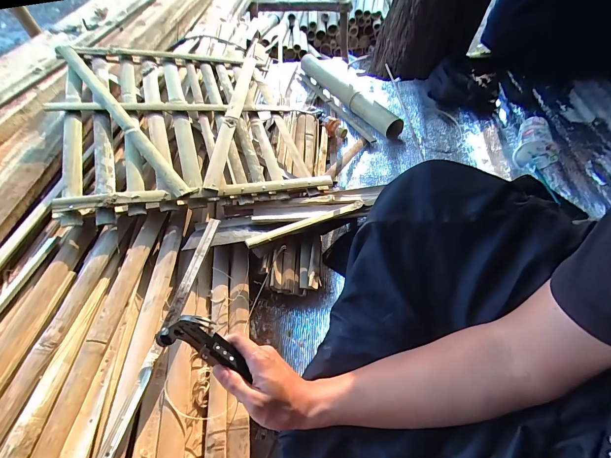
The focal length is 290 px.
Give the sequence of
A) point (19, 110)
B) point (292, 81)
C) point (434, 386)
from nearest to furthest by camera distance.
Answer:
point (434, 386)
point (19, 110)
point (292, 81)

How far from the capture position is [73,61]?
25.54 inches

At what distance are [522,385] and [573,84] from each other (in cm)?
118.6

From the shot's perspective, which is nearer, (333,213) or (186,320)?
(186,320)

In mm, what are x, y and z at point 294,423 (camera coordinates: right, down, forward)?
(-13, 220, 331)

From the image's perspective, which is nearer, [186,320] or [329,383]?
[186,320]

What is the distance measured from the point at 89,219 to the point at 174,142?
227 millimetres

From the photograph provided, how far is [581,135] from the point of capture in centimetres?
82.1

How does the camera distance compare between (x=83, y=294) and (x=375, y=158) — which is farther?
(x=375, y=158)

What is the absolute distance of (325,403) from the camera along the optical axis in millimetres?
337

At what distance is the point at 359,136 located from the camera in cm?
83.3

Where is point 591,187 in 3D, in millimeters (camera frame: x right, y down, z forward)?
(697, -100, 714)

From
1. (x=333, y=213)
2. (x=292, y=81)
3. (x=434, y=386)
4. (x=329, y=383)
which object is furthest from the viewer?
(x=292, y=81)

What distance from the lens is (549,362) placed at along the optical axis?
0.283 meters

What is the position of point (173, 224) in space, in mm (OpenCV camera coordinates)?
(-242, -8, 538)

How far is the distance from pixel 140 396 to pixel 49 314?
186 mm

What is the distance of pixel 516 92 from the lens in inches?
37.68

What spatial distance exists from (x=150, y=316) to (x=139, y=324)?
1.7 cm

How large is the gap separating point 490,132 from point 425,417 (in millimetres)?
791

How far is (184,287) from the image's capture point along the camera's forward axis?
0.445m

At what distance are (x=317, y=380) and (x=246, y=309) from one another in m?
0.184

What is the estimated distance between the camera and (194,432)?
405 mm

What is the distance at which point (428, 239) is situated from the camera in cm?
38.7
